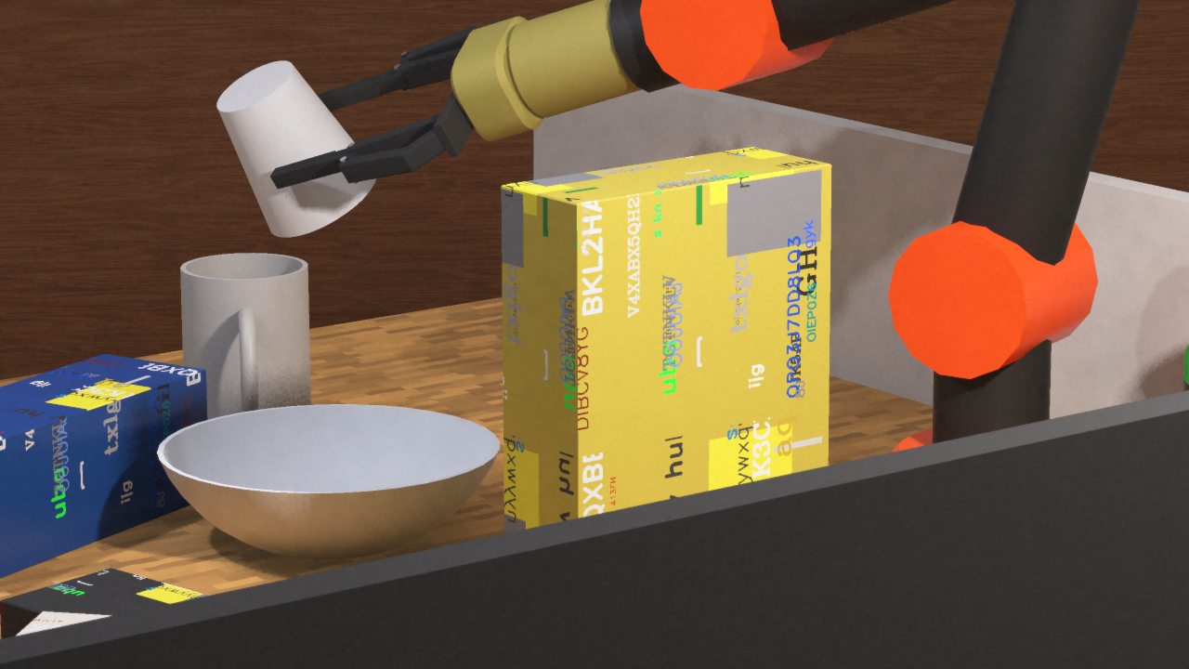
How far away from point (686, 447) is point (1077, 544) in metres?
0.541

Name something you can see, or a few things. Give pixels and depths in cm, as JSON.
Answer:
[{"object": "mug", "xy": [248, 330], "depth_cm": 213.4}, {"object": "bowl", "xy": [329, 465], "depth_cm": 211.7}]

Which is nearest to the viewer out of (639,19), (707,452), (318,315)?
(707,452)

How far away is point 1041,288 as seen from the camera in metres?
2.030

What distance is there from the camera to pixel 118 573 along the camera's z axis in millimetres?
1895

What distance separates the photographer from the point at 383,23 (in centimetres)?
487.9

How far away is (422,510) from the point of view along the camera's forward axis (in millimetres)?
1984

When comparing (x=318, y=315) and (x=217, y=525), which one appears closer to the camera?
(x=217, y=525)

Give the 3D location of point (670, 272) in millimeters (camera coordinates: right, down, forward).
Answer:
(36, -30, 1818)

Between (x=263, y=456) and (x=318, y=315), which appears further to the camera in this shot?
(x=318, y=315)

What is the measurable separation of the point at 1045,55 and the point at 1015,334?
0.150m

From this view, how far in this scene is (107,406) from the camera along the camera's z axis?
2.039 metres

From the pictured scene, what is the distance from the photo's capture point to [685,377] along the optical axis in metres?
1.836

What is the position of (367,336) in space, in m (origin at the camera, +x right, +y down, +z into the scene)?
(-0.150, 0.002, 2.507)

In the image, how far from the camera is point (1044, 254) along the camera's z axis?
2036mm

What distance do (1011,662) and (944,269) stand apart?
0.742 metres

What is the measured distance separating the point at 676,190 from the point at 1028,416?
1.109 feet

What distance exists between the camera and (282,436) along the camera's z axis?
2.118 metres
